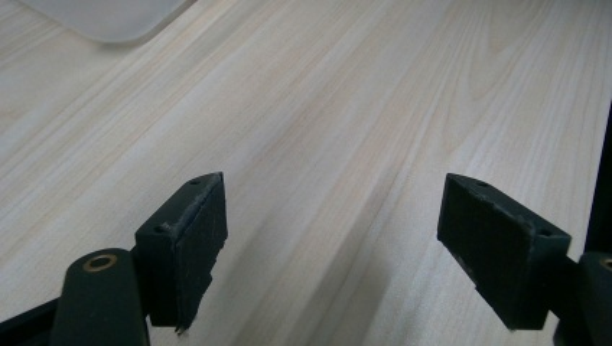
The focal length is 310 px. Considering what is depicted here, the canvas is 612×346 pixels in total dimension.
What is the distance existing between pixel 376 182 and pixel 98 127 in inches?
4.98

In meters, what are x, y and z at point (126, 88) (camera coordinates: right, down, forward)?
(-0.086, -0.041, 0.149)

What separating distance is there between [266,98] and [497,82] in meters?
0.129

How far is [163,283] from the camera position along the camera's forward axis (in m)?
0.066

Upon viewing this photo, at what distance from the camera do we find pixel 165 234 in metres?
0.065

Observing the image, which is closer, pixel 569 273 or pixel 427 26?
pixel 569 273

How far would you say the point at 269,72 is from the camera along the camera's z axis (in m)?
0.161

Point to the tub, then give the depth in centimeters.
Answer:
(108, 19), 16.2 centimeters

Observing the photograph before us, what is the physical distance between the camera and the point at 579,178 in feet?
0.504

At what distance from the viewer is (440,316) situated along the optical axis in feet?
0.397

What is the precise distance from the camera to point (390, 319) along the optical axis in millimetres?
119

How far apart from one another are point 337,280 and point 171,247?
0.248ft

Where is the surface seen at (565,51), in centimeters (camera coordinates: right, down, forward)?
(15.9, -7.5, 19.1)

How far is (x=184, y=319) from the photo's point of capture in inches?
2.68

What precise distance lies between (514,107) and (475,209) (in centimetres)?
12.1

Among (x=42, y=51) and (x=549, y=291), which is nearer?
(x=549, y=291)

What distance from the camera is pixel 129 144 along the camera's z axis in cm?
13.7

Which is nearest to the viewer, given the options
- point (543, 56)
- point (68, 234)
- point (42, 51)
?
point (68, 234)
